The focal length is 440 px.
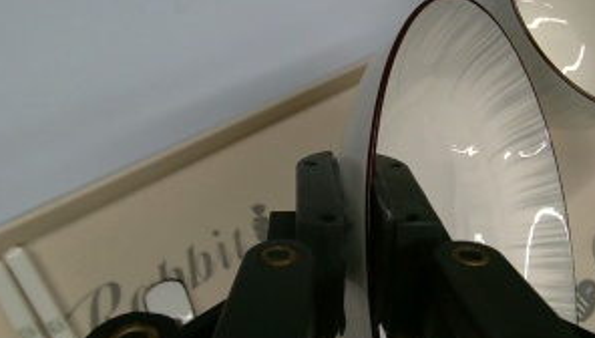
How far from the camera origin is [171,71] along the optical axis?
216mm

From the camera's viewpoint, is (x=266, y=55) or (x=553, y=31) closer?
(x=266, y=55)

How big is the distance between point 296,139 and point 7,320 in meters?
0.143

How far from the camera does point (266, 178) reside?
0.700 ft

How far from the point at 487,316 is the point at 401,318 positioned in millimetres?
25

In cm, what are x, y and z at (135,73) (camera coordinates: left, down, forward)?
(7.5, -4.4, 21.1)

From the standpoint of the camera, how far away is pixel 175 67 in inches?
8.58

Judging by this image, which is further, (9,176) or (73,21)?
(73,21)

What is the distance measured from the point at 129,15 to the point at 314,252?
187 mm

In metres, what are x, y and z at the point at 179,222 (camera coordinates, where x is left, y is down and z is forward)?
(0.052, 0.024, 0.195)

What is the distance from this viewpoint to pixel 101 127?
199 millimetres

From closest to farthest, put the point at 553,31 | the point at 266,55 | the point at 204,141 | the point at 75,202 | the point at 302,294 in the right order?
the point at 302,294, the point at 75,202, the point at 204,141, the point at 266,55, the point at 553,31

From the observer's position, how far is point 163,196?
0.196 m

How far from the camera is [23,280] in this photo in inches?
6.69

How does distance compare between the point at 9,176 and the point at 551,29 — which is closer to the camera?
the point at 9,176

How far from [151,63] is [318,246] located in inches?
6.50

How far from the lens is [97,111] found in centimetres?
19.9

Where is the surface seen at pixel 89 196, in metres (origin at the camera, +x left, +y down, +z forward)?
(0.084, 0.011, 0.180)

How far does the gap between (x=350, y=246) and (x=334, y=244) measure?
0.011 m

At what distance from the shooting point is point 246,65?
0.232 metres

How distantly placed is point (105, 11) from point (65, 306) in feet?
0.453

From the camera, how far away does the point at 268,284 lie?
6.8 centimetres

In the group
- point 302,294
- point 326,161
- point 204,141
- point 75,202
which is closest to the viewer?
point 302,294
